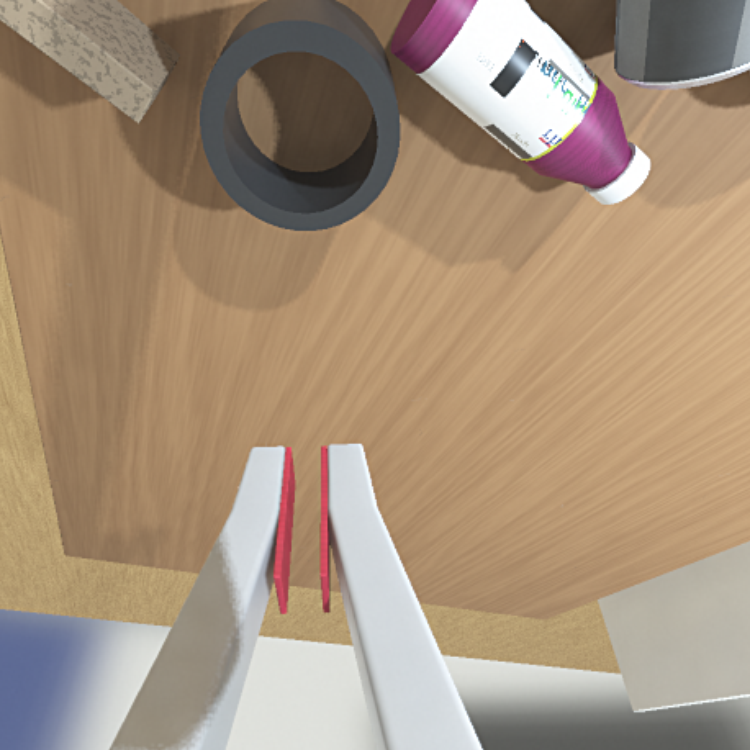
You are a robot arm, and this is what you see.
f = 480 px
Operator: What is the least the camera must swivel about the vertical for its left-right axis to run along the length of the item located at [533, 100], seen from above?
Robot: 37 degrees
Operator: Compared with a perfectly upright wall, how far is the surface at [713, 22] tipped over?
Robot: 70 degrees
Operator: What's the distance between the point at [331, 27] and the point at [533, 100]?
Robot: 3.8 inches
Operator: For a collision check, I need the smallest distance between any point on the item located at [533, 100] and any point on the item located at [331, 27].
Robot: 0.2 inches
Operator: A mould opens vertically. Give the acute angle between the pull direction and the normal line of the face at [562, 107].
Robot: 18 degrees
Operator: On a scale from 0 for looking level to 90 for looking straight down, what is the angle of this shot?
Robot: 42 degrees
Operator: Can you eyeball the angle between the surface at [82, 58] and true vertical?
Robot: 90 degrees
